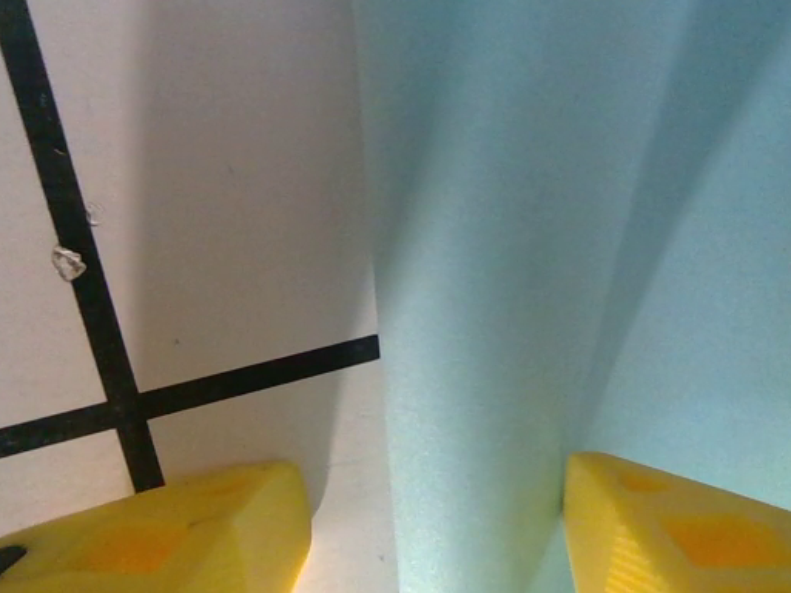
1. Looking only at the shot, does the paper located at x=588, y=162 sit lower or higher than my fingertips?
higher
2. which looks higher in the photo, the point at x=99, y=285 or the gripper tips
the point at x=99, y=285
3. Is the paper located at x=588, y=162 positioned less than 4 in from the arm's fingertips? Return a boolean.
true
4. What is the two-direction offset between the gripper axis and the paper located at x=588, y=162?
1.0 in right / 1.7 in up
